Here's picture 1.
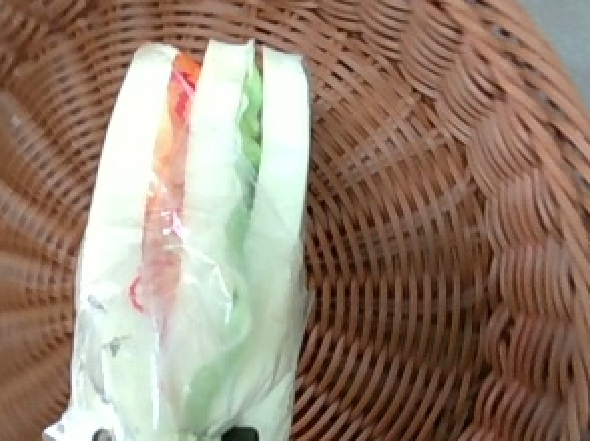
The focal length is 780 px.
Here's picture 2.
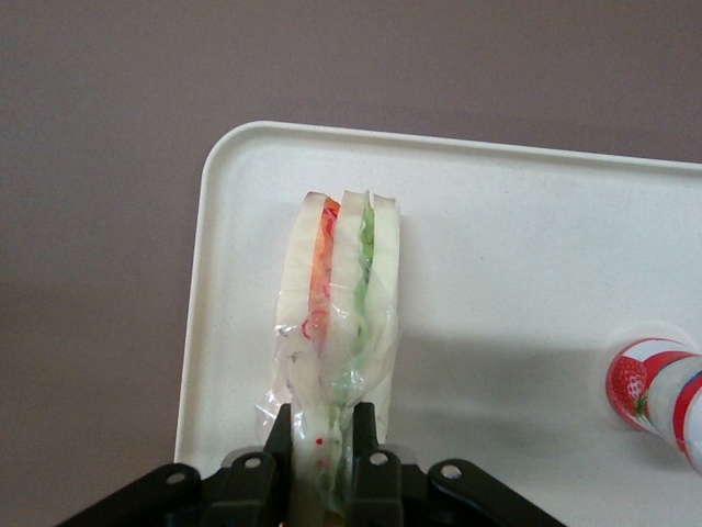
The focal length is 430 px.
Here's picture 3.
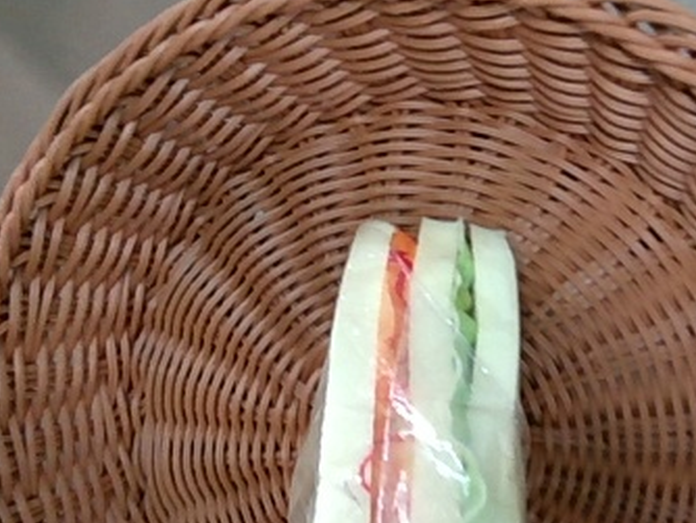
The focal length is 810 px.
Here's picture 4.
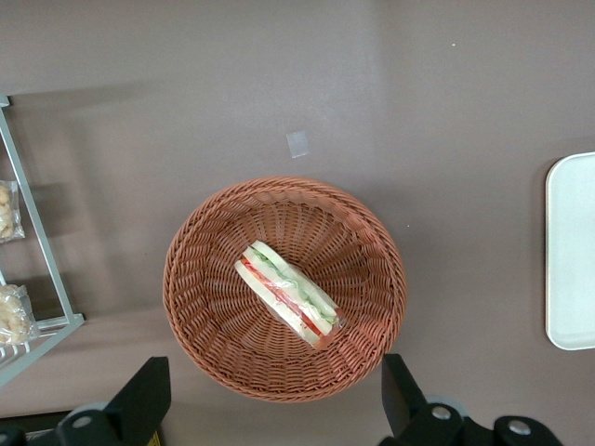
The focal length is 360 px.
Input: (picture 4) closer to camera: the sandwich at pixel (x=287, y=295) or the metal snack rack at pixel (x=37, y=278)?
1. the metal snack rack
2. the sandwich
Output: 2
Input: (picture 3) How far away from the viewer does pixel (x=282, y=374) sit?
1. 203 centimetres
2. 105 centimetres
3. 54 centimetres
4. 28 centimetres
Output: 4
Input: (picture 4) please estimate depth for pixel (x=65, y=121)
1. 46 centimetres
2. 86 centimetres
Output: 1
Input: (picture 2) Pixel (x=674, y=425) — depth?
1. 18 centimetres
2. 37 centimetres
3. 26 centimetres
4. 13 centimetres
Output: 1
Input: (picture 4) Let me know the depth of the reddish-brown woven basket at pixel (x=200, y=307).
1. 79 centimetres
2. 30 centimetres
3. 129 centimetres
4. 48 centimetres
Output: 4
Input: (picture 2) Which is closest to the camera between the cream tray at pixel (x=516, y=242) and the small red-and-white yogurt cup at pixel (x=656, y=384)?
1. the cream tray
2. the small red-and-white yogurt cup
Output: 2
